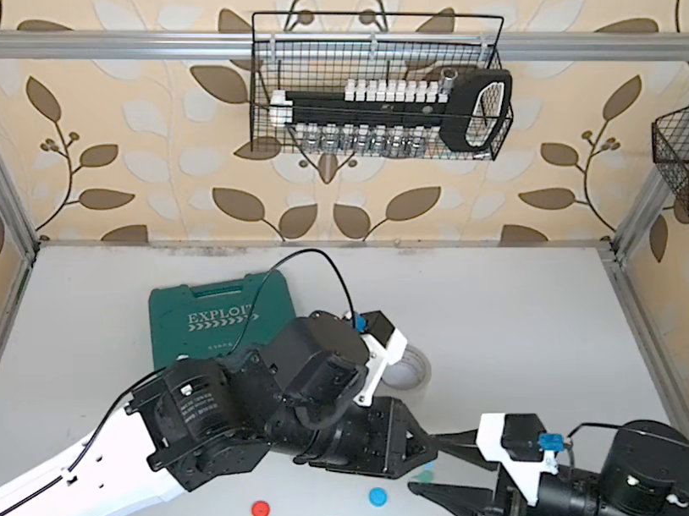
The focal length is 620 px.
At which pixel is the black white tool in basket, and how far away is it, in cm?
(471, 112), 85.3 cm
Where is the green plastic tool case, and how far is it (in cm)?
(200, 315), 106.1 cm
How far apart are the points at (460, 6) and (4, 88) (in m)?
0.719
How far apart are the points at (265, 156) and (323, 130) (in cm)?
26.2
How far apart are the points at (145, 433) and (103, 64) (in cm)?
74.2
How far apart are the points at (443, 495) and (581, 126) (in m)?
0.743
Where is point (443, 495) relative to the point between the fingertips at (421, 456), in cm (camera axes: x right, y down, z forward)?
1.5, 3.0, -2.7
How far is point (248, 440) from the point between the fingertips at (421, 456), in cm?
23.4
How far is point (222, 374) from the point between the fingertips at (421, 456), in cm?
24.1
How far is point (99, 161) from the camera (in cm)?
111.1
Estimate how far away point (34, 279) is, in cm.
121.0
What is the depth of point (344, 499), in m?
0.909
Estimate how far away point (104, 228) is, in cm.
124.6
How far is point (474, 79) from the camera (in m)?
0.818
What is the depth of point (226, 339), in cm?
102.7
